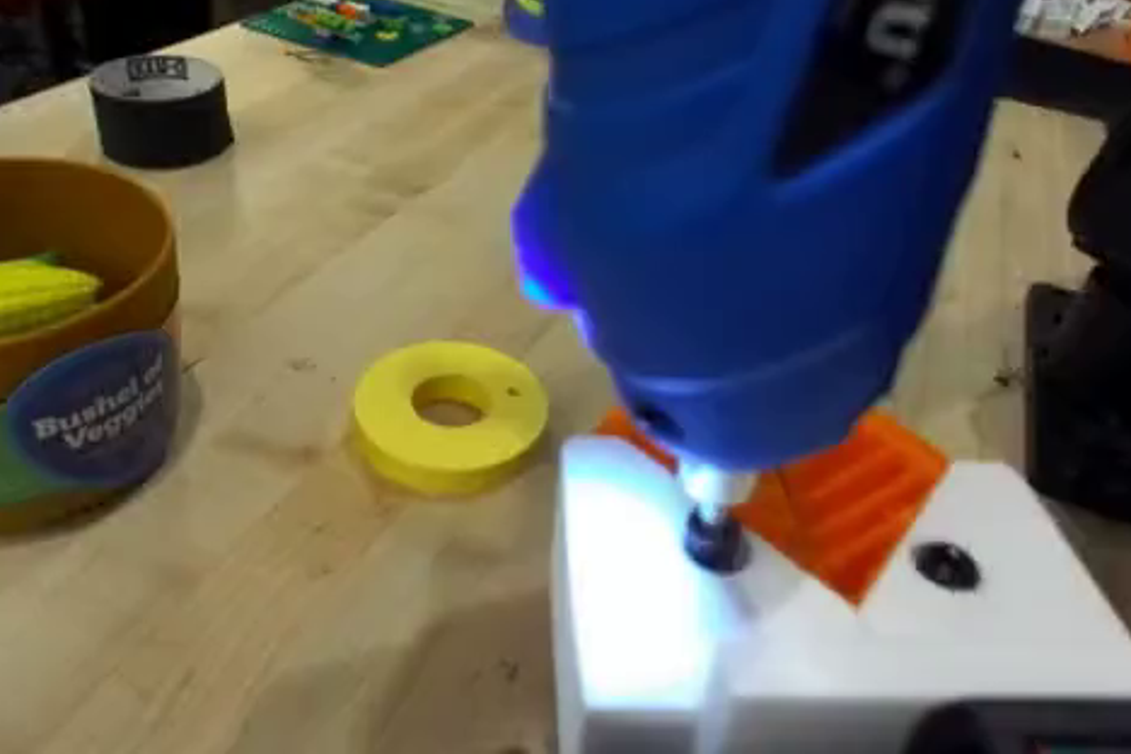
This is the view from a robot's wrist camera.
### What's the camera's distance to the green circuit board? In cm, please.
Close to 85.5 cm.

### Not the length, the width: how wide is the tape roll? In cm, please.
8.5 cm or so.

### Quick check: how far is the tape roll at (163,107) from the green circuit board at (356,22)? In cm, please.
Approximately 33.7 cm.

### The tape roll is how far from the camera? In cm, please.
Looks like 56.4 cm.

